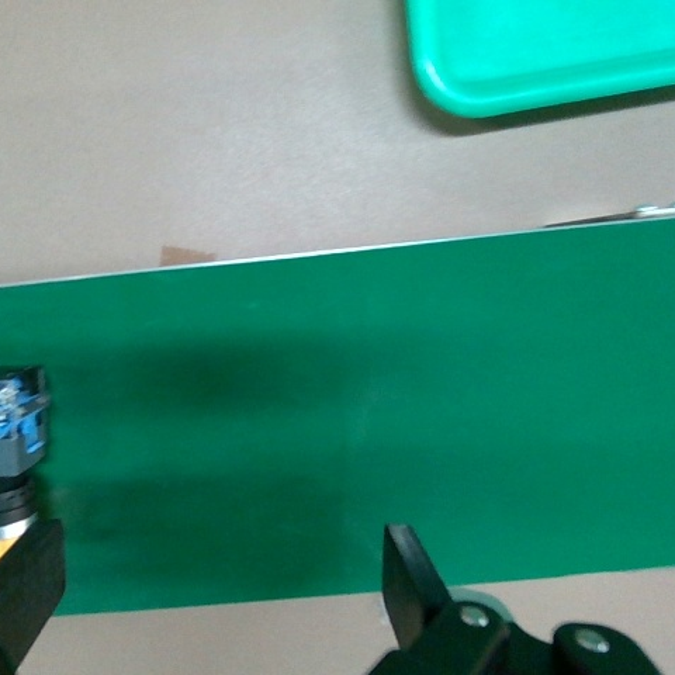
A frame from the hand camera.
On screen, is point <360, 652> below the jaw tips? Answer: yes
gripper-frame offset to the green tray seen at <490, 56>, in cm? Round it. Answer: 12 cm right, 19 cm up, 13 cm forward
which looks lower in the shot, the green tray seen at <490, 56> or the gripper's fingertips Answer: the gripper's fingertips
